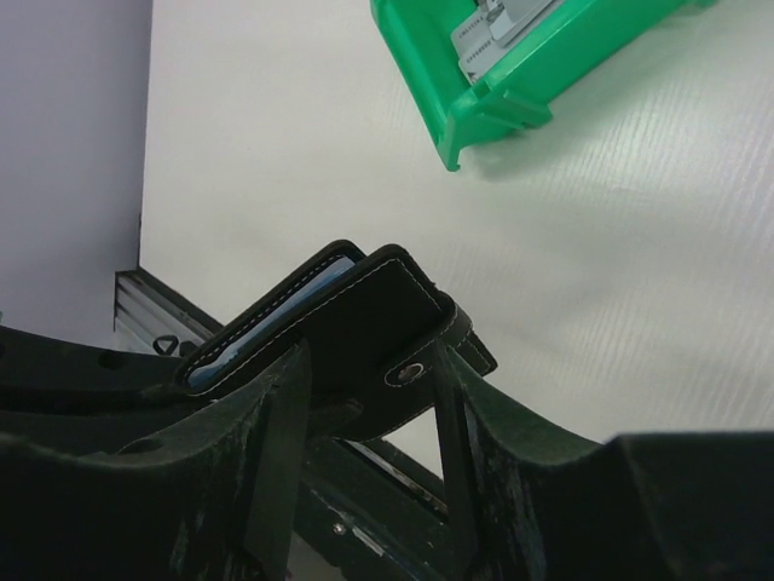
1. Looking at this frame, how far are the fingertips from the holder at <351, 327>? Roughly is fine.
Roughly 1 centimetre
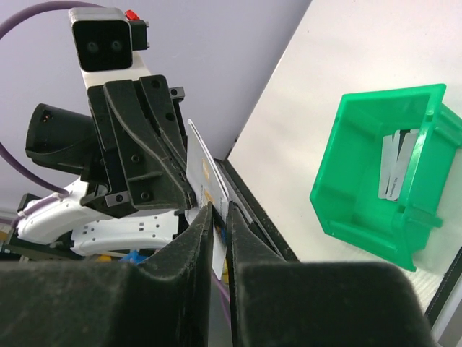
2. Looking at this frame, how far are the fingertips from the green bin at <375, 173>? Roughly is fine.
Roughly 30 centimetres
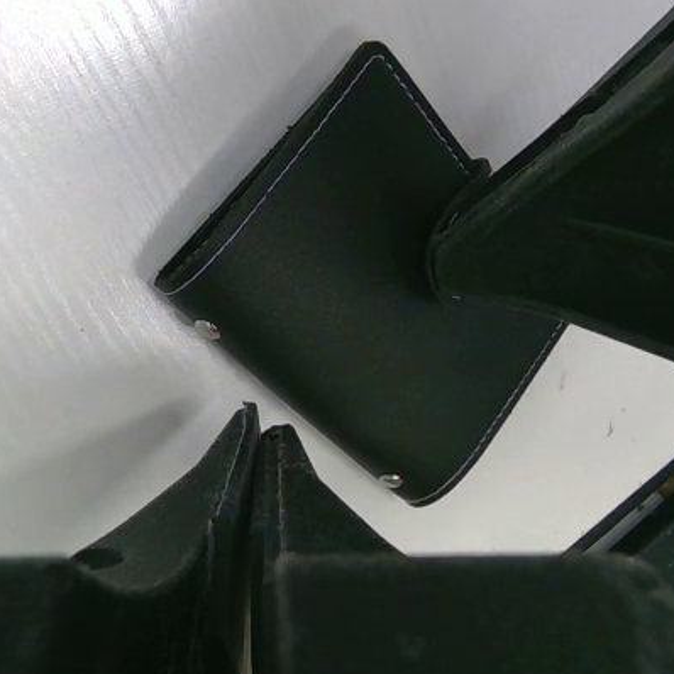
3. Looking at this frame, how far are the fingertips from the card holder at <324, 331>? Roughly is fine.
Roughly 3 centimetres
